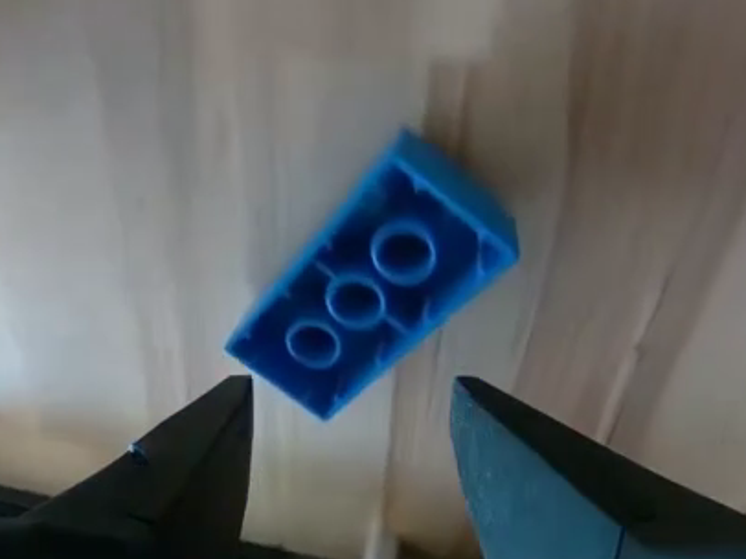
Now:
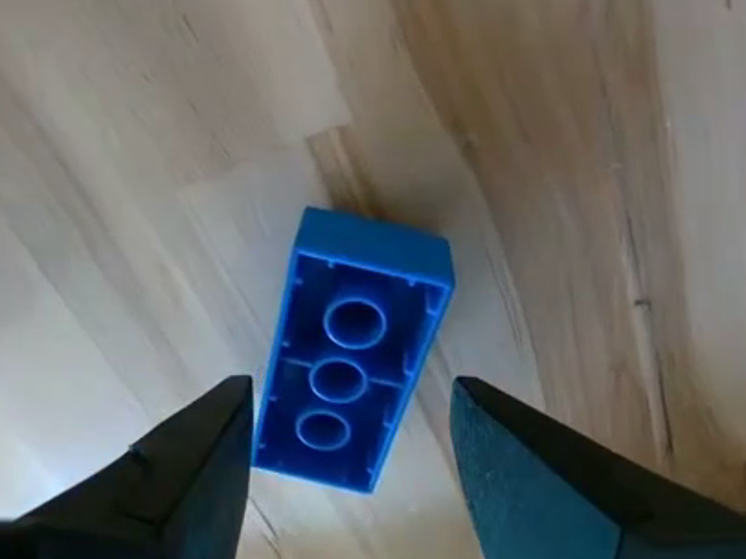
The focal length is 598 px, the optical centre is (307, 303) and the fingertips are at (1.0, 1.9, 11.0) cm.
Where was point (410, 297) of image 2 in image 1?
[461, 252]
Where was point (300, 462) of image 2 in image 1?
[275, 366]
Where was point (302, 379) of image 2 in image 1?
[319, 287]
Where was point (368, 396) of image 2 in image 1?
[373, 329]
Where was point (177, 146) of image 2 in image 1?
[311, 17]
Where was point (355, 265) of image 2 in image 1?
[439, 198]
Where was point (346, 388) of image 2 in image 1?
[357, 313]
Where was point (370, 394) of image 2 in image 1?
[375, 328]
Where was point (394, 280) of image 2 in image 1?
[462, 228]
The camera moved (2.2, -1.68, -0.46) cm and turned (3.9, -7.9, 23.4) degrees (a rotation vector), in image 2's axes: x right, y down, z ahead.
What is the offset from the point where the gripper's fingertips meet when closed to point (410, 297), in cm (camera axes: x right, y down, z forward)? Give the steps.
In image 1: (461, 252)
Lens distortion: small
Corrected for the turn = (461, 252) rotated by (-3.9, 7.9, -23.4) degrees = (522, 214)
Shift in x = 522 - 410 = 112 px
Pixels from centre = 522 - 307 = 215 px
Depth = (focal length * move right - pixels from centre * move ahead) / shift = (598 * 2.2 - 215 * (-0.46)) / 112 = (1315.6 - (-98.9)) / 112 = 1414.5 / 112 = 12.6 cm
Right of the camera = (x - centre x) * depth / focal length = (410 - 307) * 12.6 / 598 = 2.2 cm
Down from the camera = (y - centre y) * depth / focal length = (297 - 303) * 12.6 / 598 = -0.1 cm
Offset = (right, down, depth) - fingertips = (2.2, -0.1, 12.6) - (1.0, 1.9, 11.0) = (1.2, -2.0, 1.6) cm
If I closed now, would that point be between the fingertips? no
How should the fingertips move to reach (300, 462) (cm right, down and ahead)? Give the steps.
In image 1: (275, 366)
Lens distortion: small
Corrected for the turn = (275, 366) rotated by (-3.9, 7.9, -23.4) degrees = (392, 398)
Shift in x = 392 - 300 = 92 px
Pixels from centre = 392 - 307 = 85 px
Depth = (focal length * move right - pixels from centre * move ahead) / shift = (598 * 2.2 - 85 * (-0.46)) / 92 = (1315.6 - (-39.1)) / 92 = 1354.7 / 92 = 14.7 cm
Right of the camera = (x - centre x) * depth / focal length = (300 - 307) * 14.7 / 598 = -0.2 cm
Down from the camera = (y - centre y) * depth / focal length = (462 - 303) * 14.7 / 598 = 3.9 cm
Offset = (right, down, depth) - fingertips = (-0.2, 3.9, 14.7) - (1.0, 1.9, 11.0) = (-1.2, 2.0, 3.7) cm
If I closed now, would that point be between the fingertips? no
